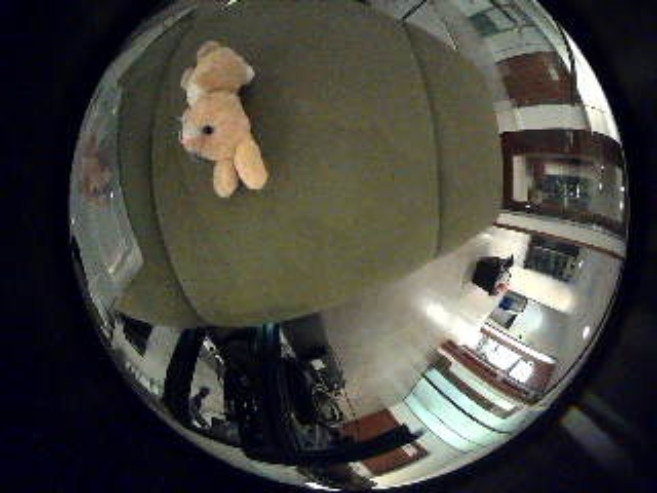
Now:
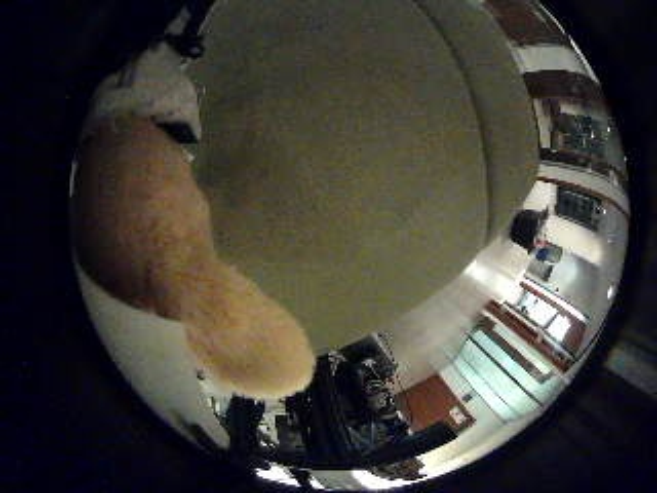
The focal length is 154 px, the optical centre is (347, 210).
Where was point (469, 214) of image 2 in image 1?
[418, 220]
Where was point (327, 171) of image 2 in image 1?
[326, 154]
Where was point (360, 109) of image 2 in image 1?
[353, 127]
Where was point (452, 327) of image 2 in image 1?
[405, 363]
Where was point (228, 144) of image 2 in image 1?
[275, 118]
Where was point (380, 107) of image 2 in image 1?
[366, 130]
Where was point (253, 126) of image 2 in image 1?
[293, 115]
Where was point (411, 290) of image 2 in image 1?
[365, 269]
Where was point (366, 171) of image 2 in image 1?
[348, 162]
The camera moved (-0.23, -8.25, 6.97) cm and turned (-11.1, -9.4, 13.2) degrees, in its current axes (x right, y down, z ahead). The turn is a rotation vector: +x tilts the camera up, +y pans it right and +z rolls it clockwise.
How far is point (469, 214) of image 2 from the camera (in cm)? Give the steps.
Same point in image 1: (418, 220)
Lens distortion: too large to triangulate
Depth: about 20.4 cm
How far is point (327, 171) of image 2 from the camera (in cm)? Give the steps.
Same point in image 1: (326, 154)
Lens distortion: small
Without the rotation = (326, 154) rotated by (11.1, 9.4, -13.2) degrees = (334, 123)
Disparity in y = 123 - 171 = -48 px
Pixels from centre = 123 - 210 = -87 px
Depth = (focal length * move down - pixels from centre * move ahead) / disparity = (154 * (-8.25) - (-87) * 6.97) / (-48) = (-1270.5 - (-606.39)) / (-48) = -664.11 / (-48) = 13.8 cm
